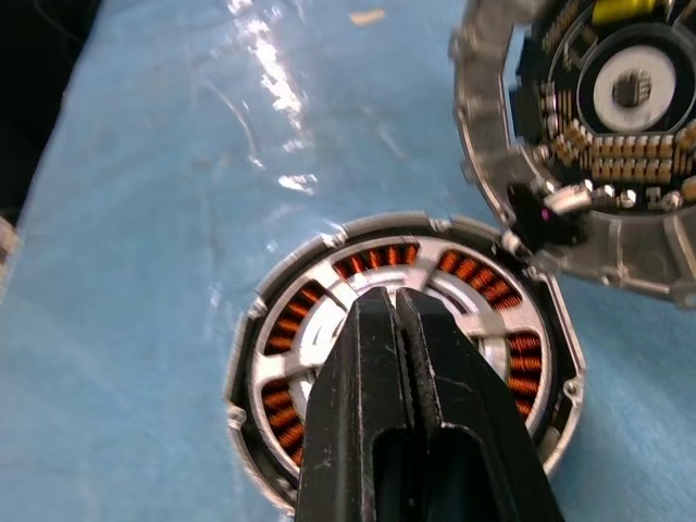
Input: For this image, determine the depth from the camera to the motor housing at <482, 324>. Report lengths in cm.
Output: roughly 11.4cm
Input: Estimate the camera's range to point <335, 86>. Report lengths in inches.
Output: roughly 10.5in
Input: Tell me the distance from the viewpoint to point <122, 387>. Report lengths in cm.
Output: roughly 16.7cm
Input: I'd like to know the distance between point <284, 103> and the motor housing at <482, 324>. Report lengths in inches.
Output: roughly 8.2in
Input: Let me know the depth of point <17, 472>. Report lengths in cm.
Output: roughly 15.4cm
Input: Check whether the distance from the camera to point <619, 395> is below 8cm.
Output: nope
